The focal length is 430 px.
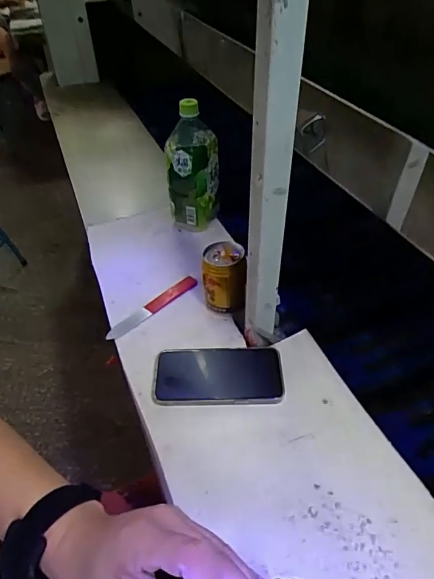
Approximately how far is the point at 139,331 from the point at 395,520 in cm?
39.1

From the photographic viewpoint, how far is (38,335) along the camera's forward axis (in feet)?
5.043

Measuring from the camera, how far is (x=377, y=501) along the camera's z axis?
44.0 centimetres

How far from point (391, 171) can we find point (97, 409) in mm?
1168

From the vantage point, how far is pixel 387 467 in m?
0.466

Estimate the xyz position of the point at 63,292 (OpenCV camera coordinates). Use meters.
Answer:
(-0.655, 0.012, 1.811)

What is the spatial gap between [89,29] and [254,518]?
1525 mm

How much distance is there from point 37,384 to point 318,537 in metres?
1.217

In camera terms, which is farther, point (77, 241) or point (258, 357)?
point (77, 241)

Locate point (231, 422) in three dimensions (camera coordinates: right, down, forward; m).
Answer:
(0.017, 0.159, 0.504)

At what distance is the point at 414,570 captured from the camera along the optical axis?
393 millimetres

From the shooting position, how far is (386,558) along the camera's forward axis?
1.315ft

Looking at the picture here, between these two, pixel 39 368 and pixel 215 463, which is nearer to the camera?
pixel 215 463

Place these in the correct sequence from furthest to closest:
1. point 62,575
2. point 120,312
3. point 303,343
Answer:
1. point 120,312
2. point 303,343
3. point 62,575

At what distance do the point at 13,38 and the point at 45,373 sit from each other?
1.962 metres

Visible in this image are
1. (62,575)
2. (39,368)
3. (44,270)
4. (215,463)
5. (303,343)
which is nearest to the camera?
(62,575)

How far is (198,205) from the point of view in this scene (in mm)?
758

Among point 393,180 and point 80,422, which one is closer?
point 393,180

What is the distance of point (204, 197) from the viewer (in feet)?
2.462

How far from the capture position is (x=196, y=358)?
0.571 metres

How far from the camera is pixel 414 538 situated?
412 mm

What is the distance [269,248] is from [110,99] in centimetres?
113.5

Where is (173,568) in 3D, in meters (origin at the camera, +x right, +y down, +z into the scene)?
(-0.026, 0.165, 0.248)
